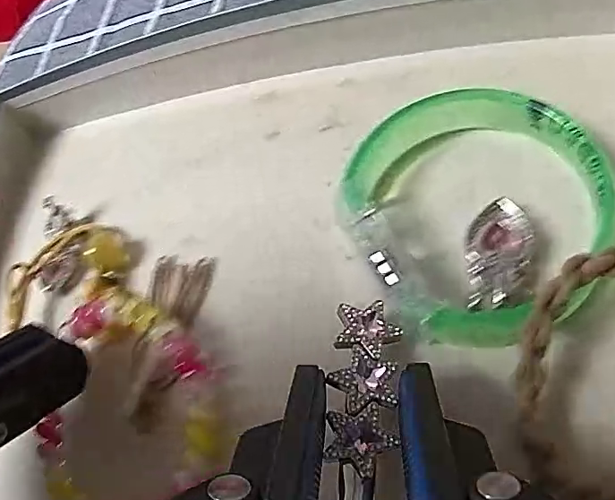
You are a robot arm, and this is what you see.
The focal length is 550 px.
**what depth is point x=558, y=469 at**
11.2 cm

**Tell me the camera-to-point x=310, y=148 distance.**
18.0 cm

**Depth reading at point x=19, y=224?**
22.1 cm

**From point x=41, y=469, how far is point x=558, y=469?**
15.9 cm

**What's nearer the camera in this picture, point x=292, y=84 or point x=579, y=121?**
point x=579, y=121

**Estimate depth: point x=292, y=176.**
17.8 cm

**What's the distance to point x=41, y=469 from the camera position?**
16.2 cm

